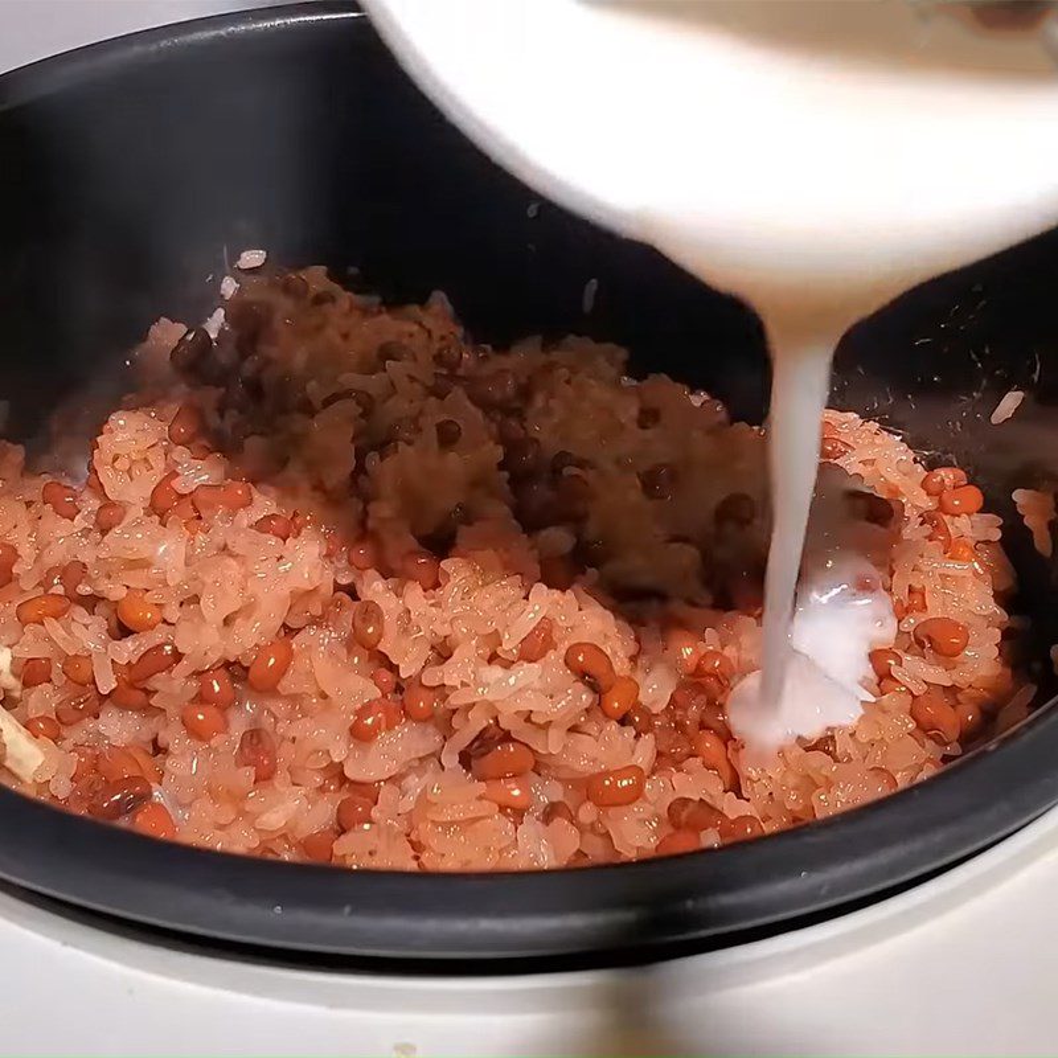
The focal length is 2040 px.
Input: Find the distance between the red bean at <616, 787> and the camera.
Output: 33.5cm.
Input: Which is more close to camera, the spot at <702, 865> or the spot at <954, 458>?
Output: The spot at <702, 865>.
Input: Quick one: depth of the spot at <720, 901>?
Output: 26.5cm.
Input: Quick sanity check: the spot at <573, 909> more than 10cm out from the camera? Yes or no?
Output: Yes.
